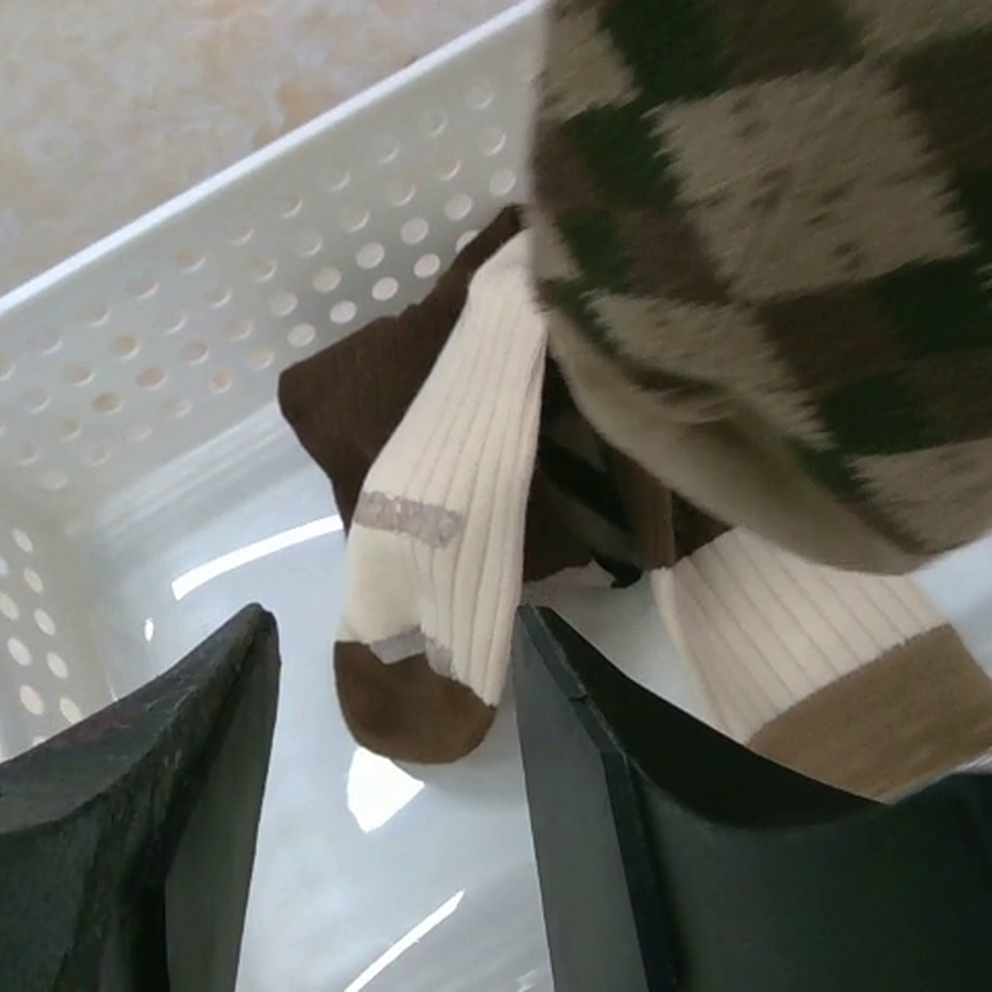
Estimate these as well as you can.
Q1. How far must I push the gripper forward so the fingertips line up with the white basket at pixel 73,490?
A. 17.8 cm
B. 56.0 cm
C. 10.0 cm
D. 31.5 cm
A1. C. 10.0 cm

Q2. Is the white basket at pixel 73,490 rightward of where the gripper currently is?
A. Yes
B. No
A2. B. No

